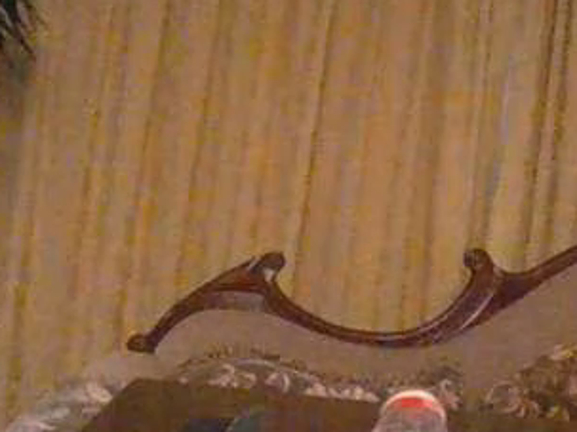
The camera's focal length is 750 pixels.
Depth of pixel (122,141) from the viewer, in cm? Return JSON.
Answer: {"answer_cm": 256}
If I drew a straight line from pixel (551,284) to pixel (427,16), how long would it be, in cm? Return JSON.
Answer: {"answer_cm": 105}
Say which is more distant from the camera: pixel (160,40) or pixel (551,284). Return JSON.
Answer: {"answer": "pixel (160,40)"}
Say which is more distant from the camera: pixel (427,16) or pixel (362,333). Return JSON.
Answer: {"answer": "pixel (427,16)"}
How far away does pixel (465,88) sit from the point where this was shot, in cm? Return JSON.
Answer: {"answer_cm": 254}
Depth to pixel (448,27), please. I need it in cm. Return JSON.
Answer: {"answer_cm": 254}
